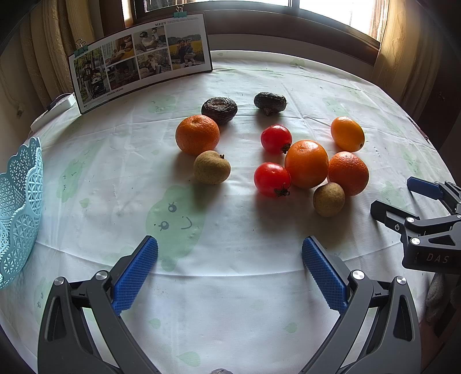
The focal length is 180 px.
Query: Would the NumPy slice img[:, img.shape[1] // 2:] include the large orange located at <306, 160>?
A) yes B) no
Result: A) yes
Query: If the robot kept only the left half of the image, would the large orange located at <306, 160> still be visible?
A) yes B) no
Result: B) no
